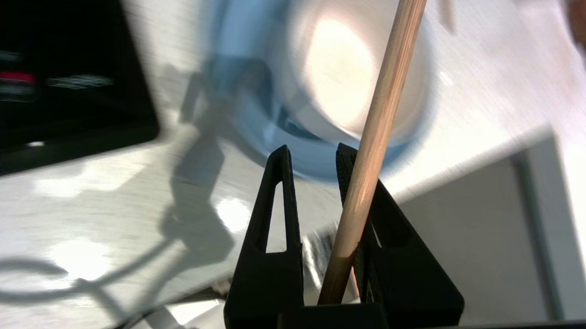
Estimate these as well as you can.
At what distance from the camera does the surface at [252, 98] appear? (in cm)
22.7 centimetres.
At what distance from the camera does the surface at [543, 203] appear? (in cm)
46.3 centimetres.
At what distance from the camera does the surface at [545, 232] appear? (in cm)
47.5 centimetres.
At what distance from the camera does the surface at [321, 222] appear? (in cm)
24.6 centimetres.
